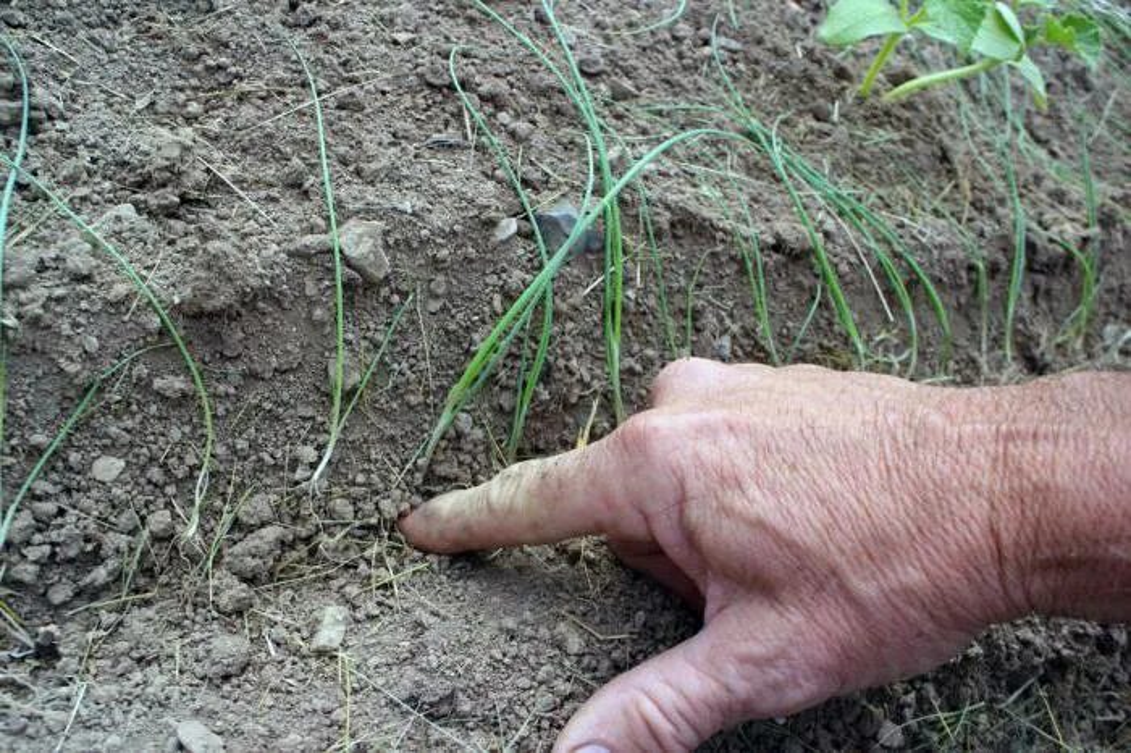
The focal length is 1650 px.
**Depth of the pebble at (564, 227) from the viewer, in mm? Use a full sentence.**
From the viewpoint of this photo, the pebble at (564, 227) is 631 mm away.

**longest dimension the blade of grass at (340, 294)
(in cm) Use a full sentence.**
In real life, the blade of grass at (340, 294) is about 16.4 cm long.

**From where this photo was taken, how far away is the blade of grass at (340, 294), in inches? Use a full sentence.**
Along the camera's viewing axis, the blade of grass at (340, 294) is 23.2 in out.

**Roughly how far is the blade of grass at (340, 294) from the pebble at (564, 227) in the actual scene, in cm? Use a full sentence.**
The 3D distance between the blade of grass at (340, 294) and the pebble at (564, 227) comes to 9.4 cm.

